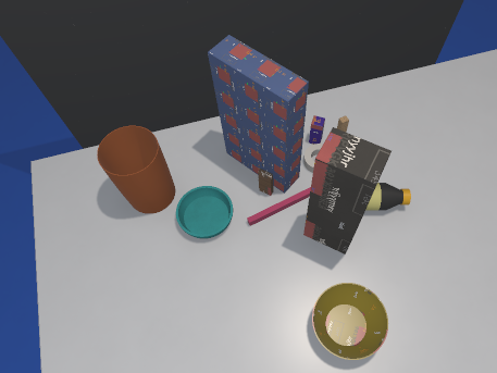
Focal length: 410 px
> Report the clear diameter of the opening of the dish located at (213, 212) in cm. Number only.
9.4
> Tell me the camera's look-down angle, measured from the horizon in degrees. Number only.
60
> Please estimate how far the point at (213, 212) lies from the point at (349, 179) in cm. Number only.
31.8
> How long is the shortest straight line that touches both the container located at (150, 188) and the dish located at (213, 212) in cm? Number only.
2.1
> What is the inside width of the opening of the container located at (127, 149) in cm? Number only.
9.3
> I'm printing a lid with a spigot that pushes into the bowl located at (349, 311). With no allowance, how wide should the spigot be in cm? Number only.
11.4
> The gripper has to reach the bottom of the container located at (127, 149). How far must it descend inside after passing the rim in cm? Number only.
13.3
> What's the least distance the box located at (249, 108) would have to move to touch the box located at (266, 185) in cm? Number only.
1.1
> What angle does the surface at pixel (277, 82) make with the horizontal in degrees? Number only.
0
